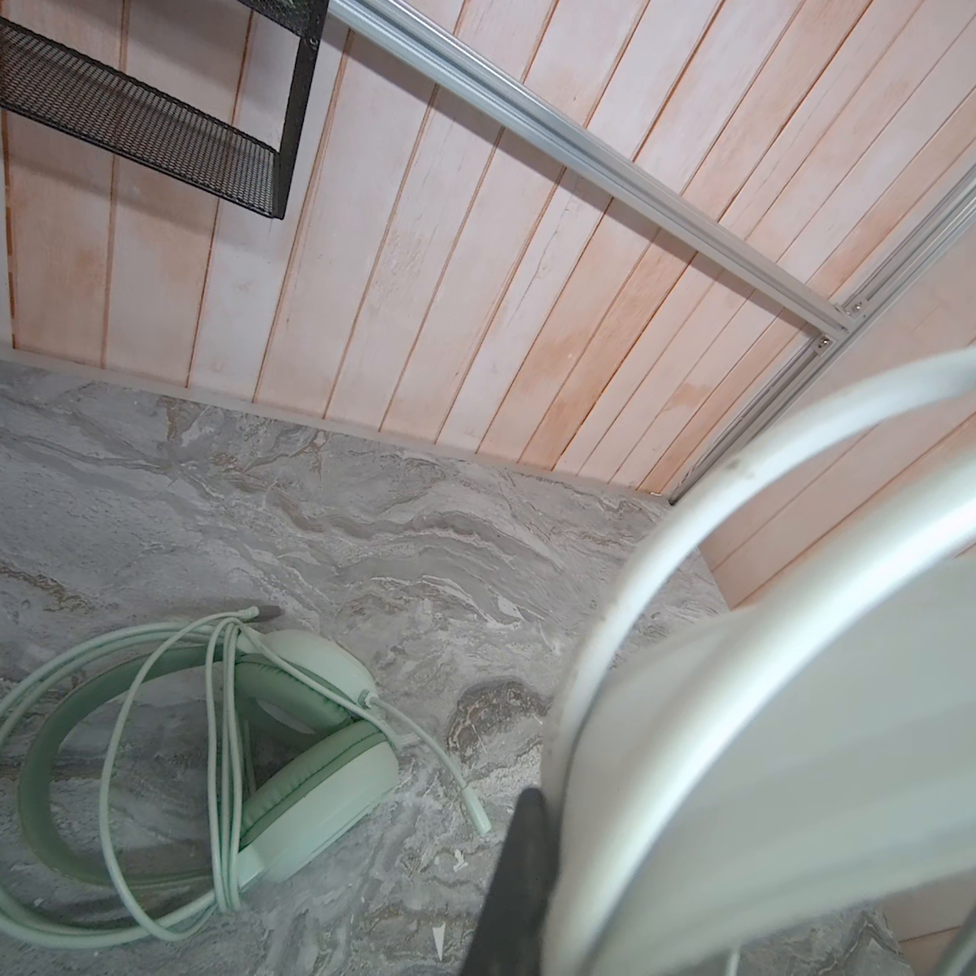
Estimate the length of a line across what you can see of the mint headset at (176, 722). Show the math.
Real size ~ 20.2 cm
Opposite edges: (143, 625), (239, 903)
Apparent size = sqrt((239 - 143)**2 + (903 - 625)**2) = 294 px
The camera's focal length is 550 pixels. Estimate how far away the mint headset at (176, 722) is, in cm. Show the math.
Depth = focal length * real size / apparent size = 550 * 20.2 / 294 = 37.8 cm
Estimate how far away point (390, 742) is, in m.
0.382
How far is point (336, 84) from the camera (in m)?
0.464
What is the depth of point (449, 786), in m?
0.464
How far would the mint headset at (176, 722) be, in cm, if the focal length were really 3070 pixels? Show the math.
Depth = focal length * real size / apparent size = 3070 * 20.2 / 294 = 210.9 cm
